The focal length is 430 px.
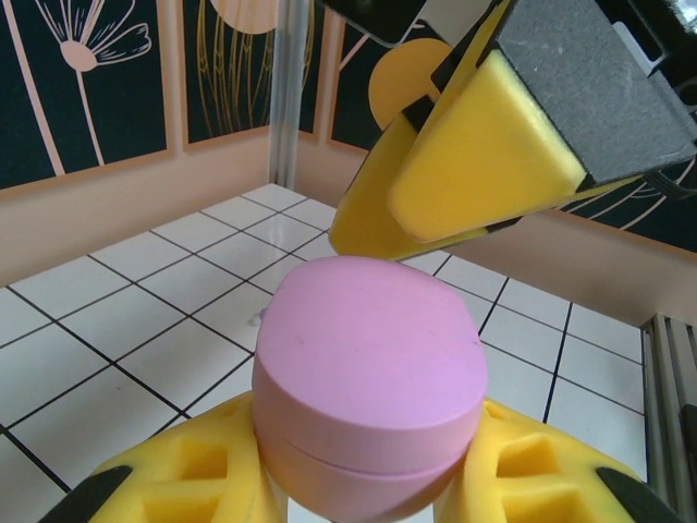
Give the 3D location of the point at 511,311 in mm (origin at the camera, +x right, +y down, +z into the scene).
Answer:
(238, 68, 621)

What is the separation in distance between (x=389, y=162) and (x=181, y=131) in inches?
23.82

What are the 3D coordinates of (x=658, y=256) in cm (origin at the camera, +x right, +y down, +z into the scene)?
(47.1, -1.1, 64.4)

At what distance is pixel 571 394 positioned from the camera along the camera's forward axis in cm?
49.4

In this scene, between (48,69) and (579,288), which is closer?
(48,69)

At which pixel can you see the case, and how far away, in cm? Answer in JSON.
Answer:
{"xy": [370, 371], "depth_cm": 6.3}

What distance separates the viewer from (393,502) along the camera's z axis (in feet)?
0.206

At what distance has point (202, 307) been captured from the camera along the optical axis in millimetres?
530

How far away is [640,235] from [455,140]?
696mm

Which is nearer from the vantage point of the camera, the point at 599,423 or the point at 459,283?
the point at 599,423

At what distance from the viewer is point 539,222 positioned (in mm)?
710

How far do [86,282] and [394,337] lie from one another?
0.575m

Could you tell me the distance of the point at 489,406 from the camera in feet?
0.258

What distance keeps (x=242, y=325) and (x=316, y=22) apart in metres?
0.571

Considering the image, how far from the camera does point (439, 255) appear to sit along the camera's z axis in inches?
28.78

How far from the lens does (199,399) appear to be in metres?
0.416

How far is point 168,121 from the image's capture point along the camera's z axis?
2.106ft

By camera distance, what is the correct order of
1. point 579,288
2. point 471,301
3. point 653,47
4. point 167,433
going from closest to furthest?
point 167,433 → point 653,47 → point 471,301 → point 579,288
